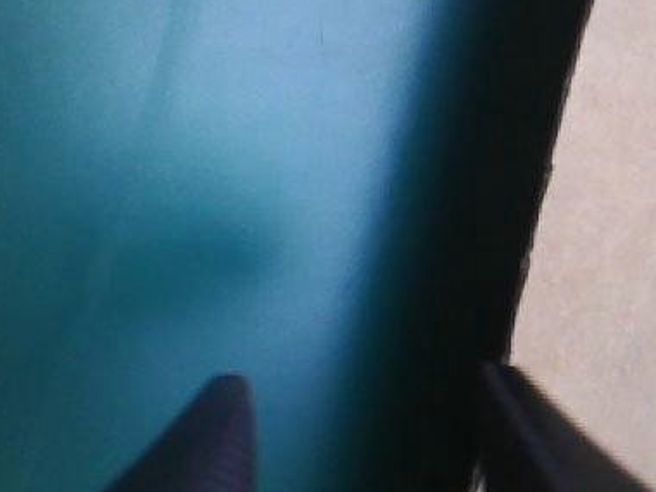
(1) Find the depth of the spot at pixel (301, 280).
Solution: Somewhere near 18.3 centimetres.
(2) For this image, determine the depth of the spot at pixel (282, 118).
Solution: About 17.4 centimetres from the camera.
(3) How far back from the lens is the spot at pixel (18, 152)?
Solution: It's about 15.9 centimetres away.
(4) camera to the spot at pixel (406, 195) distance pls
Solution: I'd estimate 18.7 centimetres.
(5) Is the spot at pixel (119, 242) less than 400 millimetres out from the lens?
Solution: Yes
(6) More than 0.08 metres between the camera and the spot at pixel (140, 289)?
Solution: Yes
